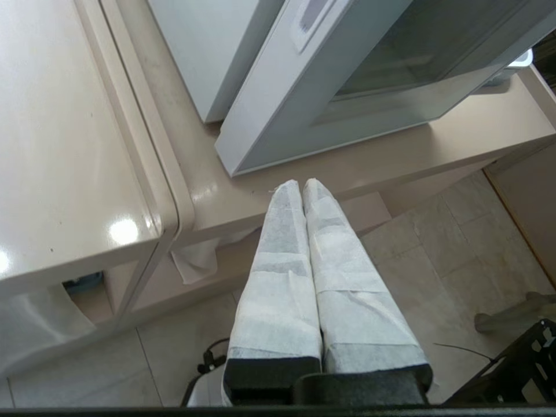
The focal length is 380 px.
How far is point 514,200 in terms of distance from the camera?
211.7cm

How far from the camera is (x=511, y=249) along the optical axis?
210.2 centimetres

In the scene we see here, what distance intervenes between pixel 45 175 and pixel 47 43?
154mm

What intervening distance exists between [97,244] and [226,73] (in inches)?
7.13

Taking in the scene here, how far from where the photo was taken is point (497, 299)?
1.920 metres

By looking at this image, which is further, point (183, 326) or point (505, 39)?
point (183, 326)

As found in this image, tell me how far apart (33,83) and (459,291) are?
6.256 feet

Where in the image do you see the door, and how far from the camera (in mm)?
(391, 63), 319 mm

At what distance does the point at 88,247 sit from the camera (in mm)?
311

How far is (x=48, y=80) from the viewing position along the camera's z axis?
36.0 centimetres

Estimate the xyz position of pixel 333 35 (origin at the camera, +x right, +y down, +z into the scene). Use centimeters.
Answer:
(3.4, -10.6, 23.3)

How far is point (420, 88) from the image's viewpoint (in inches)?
16.51

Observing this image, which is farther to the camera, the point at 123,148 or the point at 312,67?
the point at 123,148

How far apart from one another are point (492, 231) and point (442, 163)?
5.788 ft

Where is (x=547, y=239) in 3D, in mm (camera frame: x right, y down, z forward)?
(1441, 167, 2039)

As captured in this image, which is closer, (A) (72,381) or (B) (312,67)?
(B) (312,67)

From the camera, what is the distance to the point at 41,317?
62.5 centimetres

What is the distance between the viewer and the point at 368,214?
1176 mm
